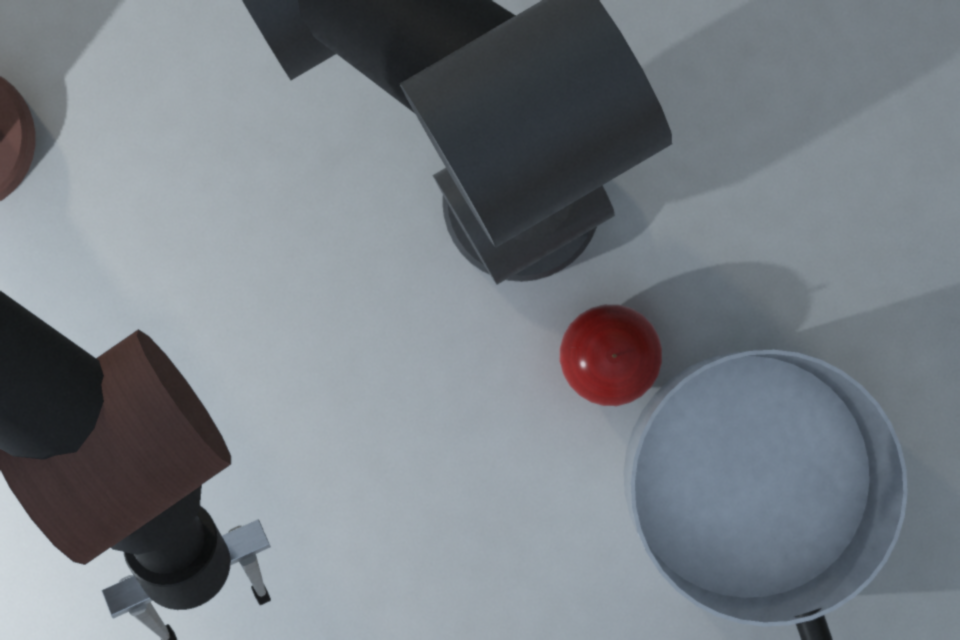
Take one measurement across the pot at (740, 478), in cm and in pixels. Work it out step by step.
Actual span ~ 20.5 cm
Endpoints: (628, 444), (900, 528)
Span in the image = sqrt((900 - 628)**2 + (528 - 444)**2) = 285 px
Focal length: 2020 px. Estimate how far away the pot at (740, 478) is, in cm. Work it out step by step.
Depth = focal length * actual span / span in the image = 2020 * 20.5 / 285 = 145.3 cm
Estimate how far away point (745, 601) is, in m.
1.547
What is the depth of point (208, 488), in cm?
157.1
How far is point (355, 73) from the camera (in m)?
1.572
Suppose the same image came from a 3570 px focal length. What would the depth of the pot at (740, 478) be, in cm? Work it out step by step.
Depth = focal length * actual span / span in the image = 3570 * 20.5 / 285 = 256.8 cm
